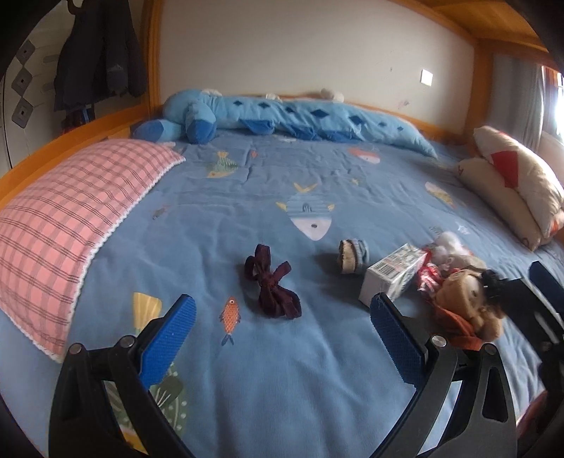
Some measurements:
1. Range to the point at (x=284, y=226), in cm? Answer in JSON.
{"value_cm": 38.0}
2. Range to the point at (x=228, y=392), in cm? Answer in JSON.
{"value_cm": 16.5}
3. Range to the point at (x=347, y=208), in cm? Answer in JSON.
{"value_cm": 45.2}
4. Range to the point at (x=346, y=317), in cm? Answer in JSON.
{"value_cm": 24.3}
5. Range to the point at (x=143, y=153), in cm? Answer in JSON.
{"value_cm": 45.8}
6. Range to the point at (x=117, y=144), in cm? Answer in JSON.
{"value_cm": 41.9}
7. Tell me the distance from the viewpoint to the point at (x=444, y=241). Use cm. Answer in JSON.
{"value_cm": 30.5}
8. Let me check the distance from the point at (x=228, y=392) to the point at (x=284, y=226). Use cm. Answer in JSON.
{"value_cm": 27.8}
